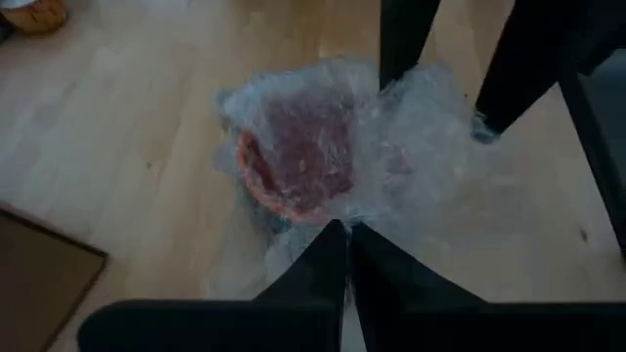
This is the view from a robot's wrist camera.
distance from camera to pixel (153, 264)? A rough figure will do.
The depth is 25 cm.
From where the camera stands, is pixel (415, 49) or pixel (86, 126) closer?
Pixel (415, 49) is in front.
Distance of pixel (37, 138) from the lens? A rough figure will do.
The depth is 31 cm.
